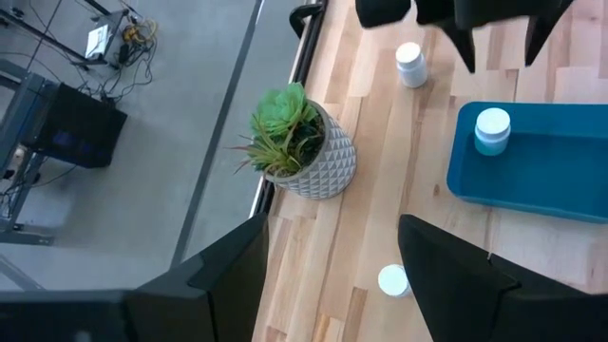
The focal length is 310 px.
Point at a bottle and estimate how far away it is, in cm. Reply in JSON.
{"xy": [410, 57], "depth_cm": 45.7}
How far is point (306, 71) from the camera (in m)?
0.625
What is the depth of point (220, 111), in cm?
200.4
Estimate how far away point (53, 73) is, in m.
3.075
